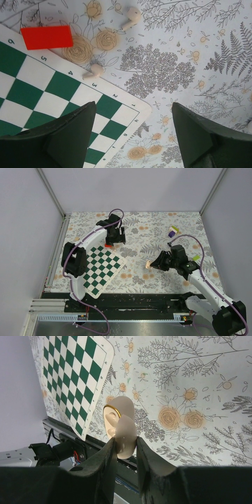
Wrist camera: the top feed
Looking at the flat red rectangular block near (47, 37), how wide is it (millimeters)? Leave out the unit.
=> 25
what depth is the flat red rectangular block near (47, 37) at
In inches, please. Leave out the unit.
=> 6.8
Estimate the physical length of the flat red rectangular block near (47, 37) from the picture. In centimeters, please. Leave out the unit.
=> 5.2
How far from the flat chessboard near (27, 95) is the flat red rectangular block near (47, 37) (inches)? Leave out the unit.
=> 3.7
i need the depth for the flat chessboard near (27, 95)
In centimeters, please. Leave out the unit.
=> 21.2
